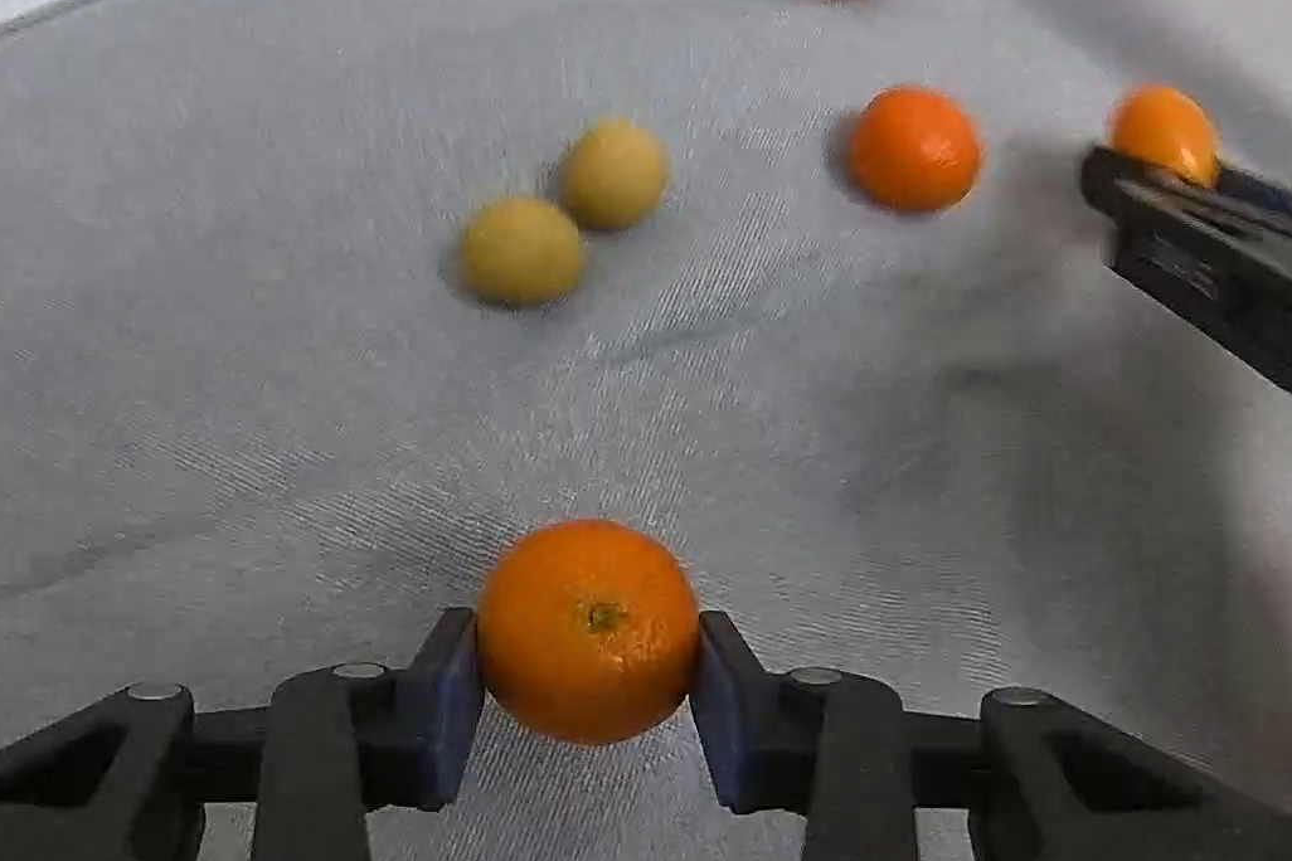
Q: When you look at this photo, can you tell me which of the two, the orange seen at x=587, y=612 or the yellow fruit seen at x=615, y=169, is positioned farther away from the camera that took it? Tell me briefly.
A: That would be the yellow fruit.
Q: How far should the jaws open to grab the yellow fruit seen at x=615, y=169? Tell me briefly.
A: 2.6 cm or so.
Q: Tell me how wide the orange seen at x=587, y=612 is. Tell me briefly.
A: 3.2 cm, roughly.
